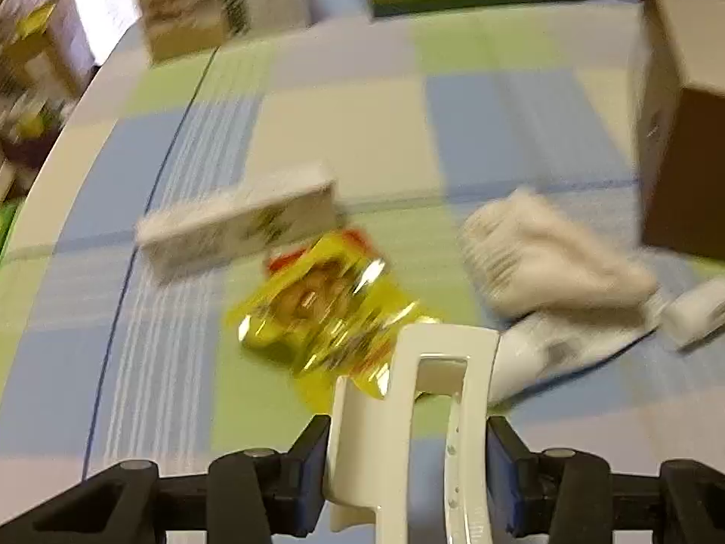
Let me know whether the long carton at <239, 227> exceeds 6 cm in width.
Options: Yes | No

No

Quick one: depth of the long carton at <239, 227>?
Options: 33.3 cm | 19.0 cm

33.3 cm

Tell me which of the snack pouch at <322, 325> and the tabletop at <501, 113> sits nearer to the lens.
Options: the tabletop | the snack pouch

the snack pouch

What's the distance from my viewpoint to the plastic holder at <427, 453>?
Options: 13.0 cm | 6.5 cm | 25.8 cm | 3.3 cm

25.8 cm

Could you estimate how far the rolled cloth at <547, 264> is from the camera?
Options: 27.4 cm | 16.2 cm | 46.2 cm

27.4 cm

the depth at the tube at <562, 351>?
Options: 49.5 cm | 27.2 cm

27.2 cm

